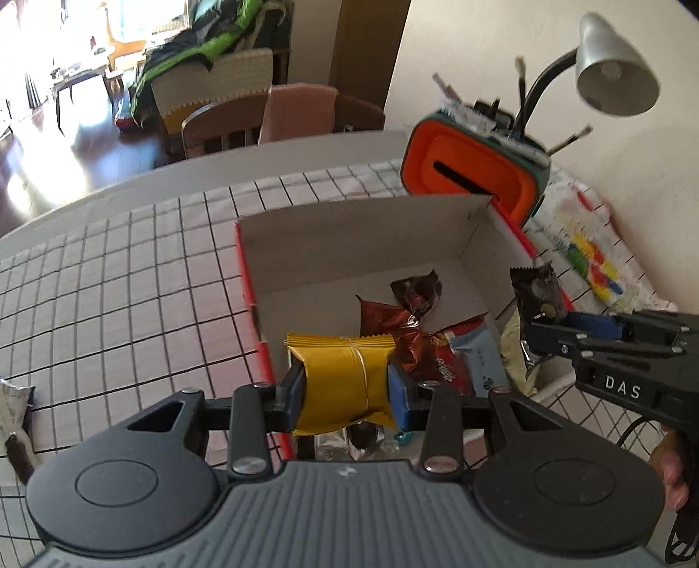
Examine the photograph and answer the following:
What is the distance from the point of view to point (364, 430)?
0.26 metres

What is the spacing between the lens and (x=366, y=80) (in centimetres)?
195.5

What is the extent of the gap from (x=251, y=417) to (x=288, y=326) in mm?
244

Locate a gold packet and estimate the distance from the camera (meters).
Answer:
[345, 380], 0.135 meters

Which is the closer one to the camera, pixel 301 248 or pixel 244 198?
pixel 301 248

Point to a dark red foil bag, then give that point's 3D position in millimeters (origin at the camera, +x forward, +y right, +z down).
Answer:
(389,323), at (275, 37, 28)

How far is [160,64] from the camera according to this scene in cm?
114.5

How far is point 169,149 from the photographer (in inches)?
62.67

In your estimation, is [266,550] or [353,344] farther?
[353,344]

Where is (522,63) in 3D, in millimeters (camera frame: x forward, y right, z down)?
(292, 224, -287)

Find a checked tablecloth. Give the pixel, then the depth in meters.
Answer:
[131,280], 0.323 meters

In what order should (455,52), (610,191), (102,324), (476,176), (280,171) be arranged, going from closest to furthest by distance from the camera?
(102,324) < (476,176) < (280,171) < (610,191) < (455,52)

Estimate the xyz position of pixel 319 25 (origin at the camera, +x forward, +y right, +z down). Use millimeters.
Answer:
(1474, -154, -1588)

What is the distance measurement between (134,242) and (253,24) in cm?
172.6

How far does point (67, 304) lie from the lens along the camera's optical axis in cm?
28.6

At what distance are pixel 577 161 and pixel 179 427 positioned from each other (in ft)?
2.74

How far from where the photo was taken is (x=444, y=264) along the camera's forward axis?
0.40 m

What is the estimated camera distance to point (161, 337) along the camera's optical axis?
29.2 cm

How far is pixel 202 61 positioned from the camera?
122.2 centimetres

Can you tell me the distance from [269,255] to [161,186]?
0.27 metres
